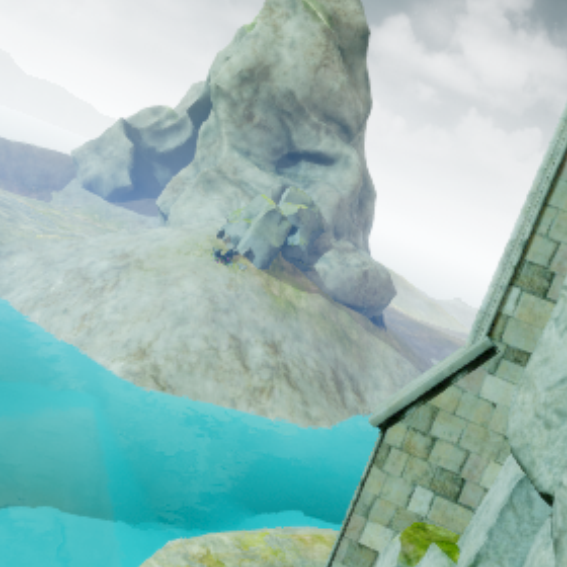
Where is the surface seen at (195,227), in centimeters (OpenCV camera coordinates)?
(-576, -366, 4458)

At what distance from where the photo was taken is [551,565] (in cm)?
418

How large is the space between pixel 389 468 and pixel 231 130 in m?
45.3

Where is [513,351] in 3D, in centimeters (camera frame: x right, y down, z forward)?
(333, 99, 905)

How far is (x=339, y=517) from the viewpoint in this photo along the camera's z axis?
1342 inches

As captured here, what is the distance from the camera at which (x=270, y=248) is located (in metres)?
43.0

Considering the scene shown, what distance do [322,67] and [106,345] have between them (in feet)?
97.7

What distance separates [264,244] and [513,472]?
37.0m

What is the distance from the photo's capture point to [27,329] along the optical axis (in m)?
37.0

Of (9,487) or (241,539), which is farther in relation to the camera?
(9,487)

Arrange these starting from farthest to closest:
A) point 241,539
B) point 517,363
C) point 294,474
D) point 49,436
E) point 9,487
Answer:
point 294,474 → point 49,436 → point 9,487 → point 241,539 → point 517,363

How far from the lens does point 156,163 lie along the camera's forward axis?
69.3 metres

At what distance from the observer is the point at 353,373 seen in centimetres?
4345

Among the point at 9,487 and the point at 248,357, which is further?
the point at 248,357

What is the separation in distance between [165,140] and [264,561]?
182 feet

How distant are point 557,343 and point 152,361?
31523 millimetres

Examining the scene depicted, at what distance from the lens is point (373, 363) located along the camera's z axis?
45.9 meters

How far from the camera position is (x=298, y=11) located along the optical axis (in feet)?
173

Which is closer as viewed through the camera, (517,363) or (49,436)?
(517,363)

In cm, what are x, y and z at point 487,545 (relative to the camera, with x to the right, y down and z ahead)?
(204, 262, 621)

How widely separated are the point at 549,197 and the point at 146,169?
62.4 metres

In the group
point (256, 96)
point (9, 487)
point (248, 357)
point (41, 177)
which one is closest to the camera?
point (9, 487)

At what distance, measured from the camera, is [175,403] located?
3330 cm
